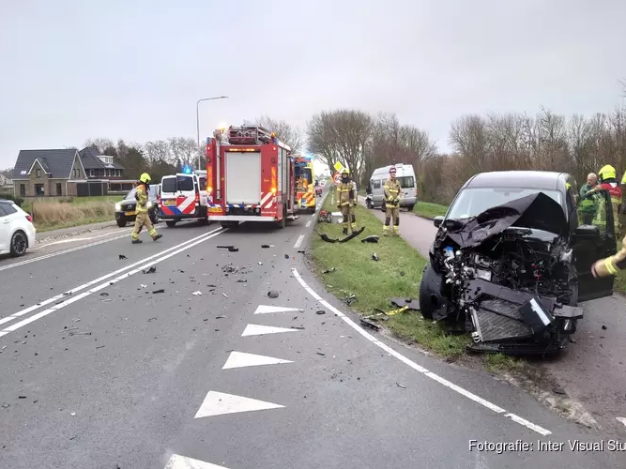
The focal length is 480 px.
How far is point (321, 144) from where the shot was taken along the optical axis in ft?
233

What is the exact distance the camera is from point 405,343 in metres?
5.37

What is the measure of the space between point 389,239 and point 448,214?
7.97 metres

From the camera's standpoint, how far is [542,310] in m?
4.50

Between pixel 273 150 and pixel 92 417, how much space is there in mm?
13897

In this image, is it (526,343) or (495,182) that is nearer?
(526,343)

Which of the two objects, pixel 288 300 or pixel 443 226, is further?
pixel 288 300

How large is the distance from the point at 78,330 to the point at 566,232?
5.83 metres

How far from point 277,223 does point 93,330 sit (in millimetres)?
13127

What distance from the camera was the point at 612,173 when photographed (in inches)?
394

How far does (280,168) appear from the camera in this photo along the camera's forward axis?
1712 cm

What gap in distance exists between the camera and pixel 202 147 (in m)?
59.2

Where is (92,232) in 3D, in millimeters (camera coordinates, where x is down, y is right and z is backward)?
(-101, -9324, -20106)

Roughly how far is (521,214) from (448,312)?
53.6 inches

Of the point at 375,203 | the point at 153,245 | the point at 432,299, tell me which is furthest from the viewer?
the point at 375,203

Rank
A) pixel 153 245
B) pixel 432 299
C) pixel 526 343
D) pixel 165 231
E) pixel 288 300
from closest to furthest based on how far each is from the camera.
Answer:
1. pixel 526 343
2. pixel 432 299
3. pixel 288 300
4. pixel 153 245
5. pixel 165 231

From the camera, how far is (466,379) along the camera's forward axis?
172 inches

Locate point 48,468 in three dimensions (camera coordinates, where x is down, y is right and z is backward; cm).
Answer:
(147, -166, -297)

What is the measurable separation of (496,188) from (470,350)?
101 inches

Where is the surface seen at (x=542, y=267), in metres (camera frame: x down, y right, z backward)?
(0.34, 2.36, -4.92)

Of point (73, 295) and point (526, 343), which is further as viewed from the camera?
point (73, 295)

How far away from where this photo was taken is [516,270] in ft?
16.2

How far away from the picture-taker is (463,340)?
527 centimetres
